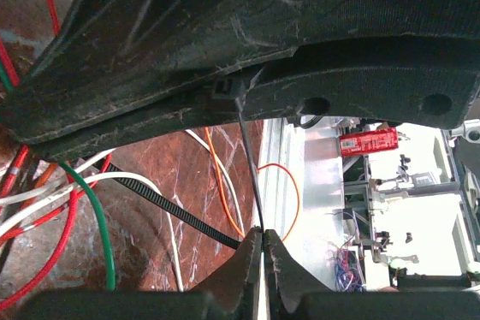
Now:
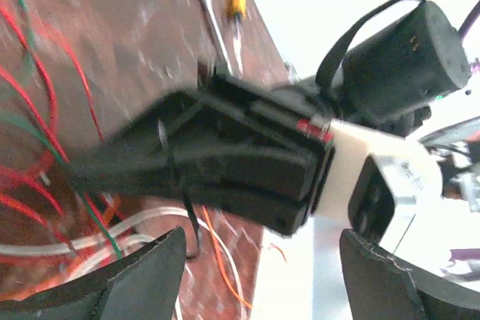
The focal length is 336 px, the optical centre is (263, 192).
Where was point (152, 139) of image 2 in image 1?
out of view
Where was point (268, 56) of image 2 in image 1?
out of view
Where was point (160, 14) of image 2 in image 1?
out of view
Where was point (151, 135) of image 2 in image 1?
out of view
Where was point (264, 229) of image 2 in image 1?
[262, 141]
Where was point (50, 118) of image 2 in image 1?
out of view
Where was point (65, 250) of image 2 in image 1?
out of view
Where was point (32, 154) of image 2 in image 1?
out of view
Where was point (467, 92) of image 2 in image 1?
out of view
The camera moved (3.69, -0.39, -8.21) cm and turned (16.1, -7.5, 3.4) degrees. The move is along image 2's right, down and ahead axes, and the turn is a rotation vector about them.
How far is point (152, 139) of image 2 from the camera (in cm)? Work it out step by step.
Match in image 1: out of view, so can't triangulate
Depth by eye ≈ 17.9 cm
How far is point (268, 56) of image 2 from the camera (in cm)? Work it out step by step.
Match in image 1: out of view, so can't triangulate
Depth by eye ≈ 59.1 cm
